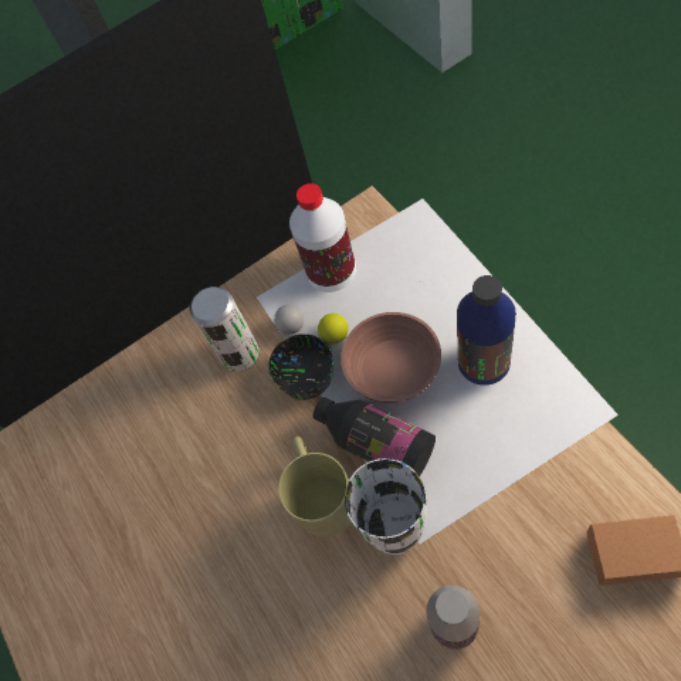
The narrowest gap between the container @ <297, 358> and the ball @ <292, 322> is 1.5 cm.
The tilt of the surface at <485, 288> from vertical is 90 degrees.
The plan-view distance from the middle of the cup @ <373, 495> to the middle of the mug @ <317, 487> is 8.5 cm.
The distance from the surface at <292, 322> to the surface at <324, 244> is 11.2 cm.
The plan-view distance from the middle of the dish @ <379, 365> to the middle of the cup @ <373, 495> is 20.1 cm.
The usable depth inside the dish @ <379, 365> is 3.4 cm.
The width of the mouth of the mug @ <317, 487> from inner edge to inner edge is 7.3 cm.
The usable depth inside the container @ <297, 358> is 2.7 cm.
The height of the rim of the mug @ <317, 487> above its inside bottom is 7.9 cm.
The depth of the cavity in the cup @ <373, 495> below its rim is 11.7 cm.
